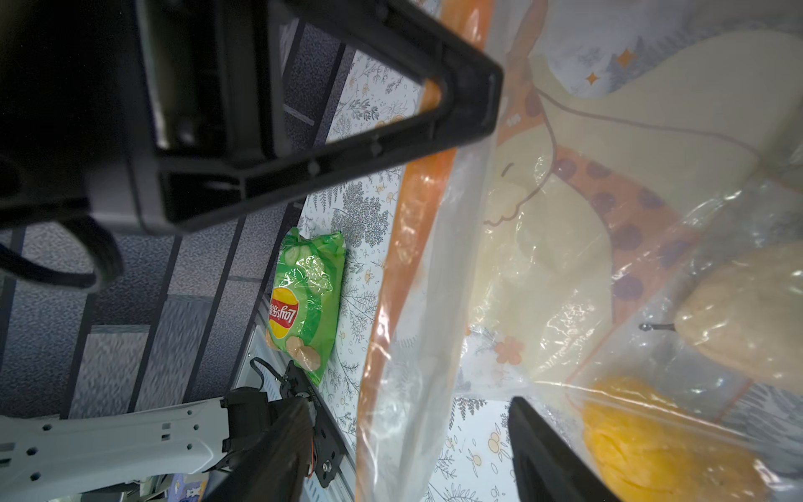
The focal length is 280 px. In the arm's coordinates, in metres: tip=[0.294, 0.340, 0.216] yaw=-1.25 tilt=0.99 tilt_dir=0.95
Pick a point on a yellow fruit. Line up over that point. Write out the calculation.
Yellow fruit: at (662, 461)
Spot straight below the gripper: (562, 370)
Error right in the picture: about 0.055 m
Error up in the picture: about -0.045 m
Picture right, in the arm's axes = (cos(yaw), sin(yaw)) = (cos(-1.25), sin(-1.25)) = (0.315, -0.949)
Picture up, in the arm's axes = (-sin(yaw), cos(yaw)) = (0.949, 0.315)
Move = error right * picture right + error up * picture up = 0.055 * (0.315, -0.949) + (-0.045) * (0.949, 0.315) = (-0.025, -0.066) m
Goal = tip + move = (0.294, 0.340) + (-0.025, -0.066) = (0.269, 0.274) m
Length of the move = sqrt((-0.025)^2 + (-0.066)^2) = 0.071 m
Lined up before moving (within 0.02 m)? 0.071 >= 0.02, so no
